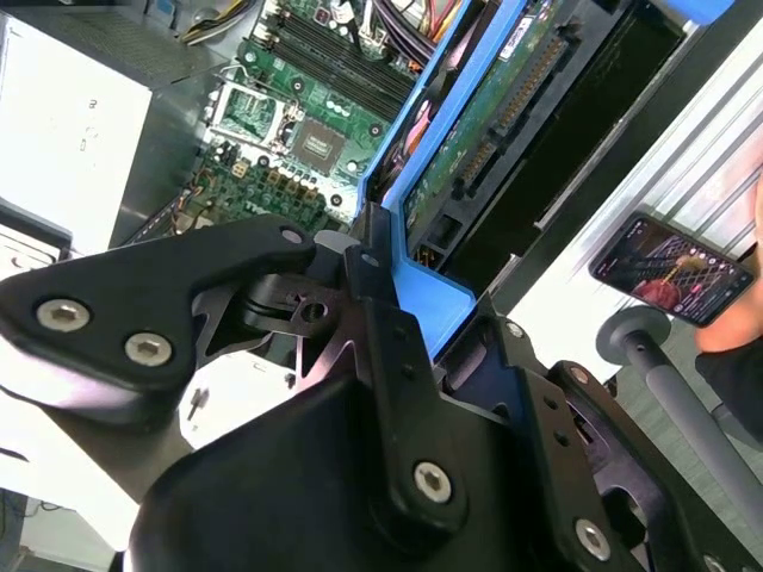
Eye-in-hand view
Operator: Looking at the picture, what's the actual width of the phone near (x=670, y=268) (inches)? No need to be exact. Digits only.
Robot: 3
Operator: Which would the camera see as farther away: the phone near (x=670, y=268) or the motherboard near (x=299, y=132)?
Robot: phone
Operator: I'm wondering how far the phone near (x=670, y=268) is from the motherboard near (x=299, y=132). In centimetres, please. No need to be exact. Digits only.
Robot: 39
